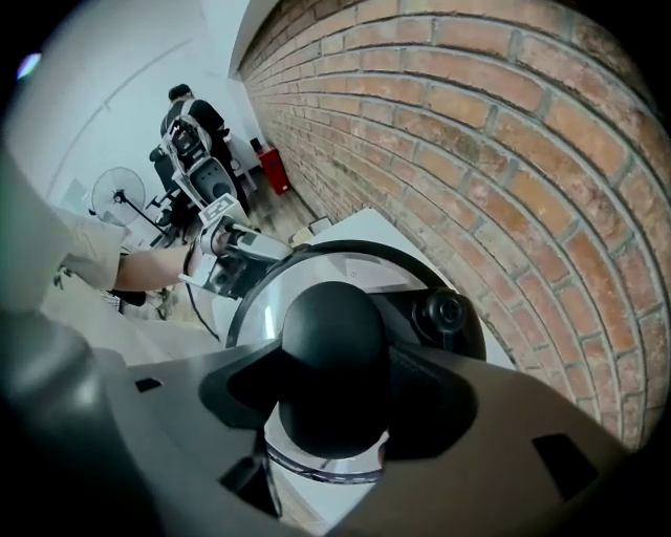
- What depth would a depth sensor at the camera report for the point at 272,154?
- 56.1 inches
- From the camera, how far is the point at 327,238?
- 17.9 inches
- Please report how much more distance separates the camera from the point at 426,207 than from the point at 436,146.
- 4.2 inches
